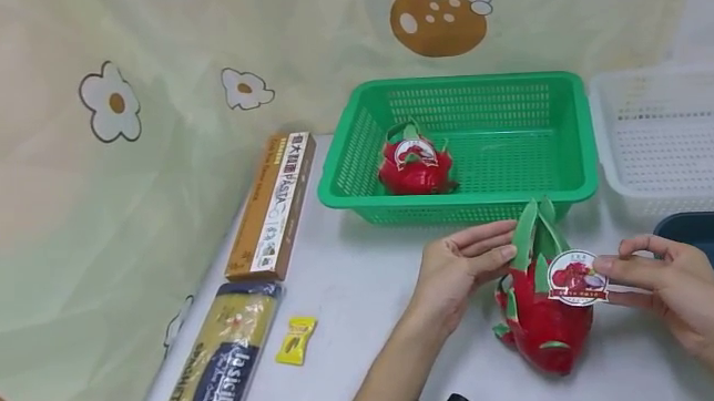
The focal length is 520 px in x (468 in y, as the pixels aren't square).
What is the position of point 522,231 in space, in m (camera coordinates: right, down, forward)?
(0.177, 0.039, 0.545)

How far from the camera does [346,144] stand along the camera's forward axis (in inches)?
28.71

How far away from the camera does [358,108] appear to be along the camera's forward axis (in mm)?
783

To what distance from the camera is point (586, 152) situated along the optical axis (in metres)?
0.597

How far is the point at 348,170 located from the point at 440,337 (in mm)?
301

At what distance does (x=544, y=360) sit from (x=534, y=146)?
371 mm

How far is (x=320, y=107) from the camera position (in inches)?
34.02

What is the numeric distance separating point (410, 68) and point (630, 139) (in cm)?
35.8

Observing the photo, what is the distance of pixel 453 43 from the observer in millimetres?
695

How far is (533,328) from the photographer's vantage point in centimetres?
51.3

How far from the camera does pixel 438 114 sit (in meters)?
0.822

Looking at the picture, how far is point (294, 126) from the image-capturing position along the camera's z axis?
90.3 cm

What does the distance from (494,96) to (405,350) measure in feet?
1.500

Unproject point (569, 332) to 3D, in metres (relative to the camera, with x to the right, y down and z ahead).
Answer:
(0.210, 0.150, 0.504)

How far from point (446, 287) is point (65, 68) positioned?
0.406m

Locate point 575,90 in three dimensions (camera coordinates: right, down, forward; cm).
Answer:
(30.4, -17.2, 68.0)

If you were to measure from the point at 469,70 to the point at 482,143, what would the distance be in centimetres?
13.1

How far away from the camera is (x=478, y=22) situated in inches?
25.37
